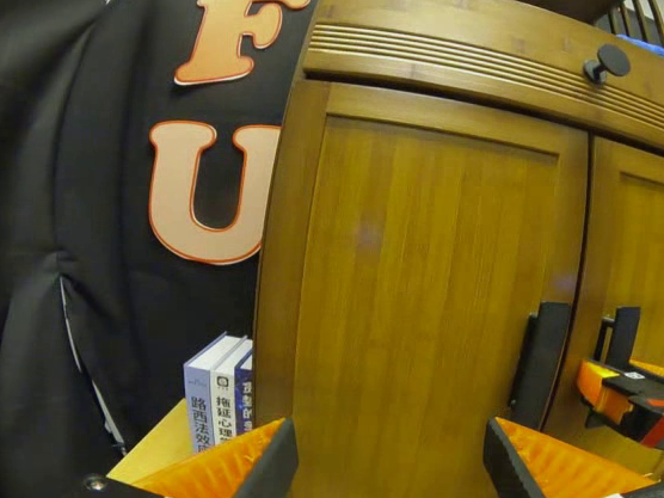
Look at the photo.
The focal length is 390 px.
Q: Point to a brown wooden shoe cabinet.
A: [420, 282]
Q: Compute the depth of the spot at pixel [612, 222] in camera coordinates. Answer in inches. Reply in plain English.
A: I'd estimate 11.1 inches.
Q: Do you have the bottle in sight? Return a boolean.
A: False
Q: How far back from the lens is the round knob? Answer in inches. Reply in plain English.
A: About 9.2 inches.
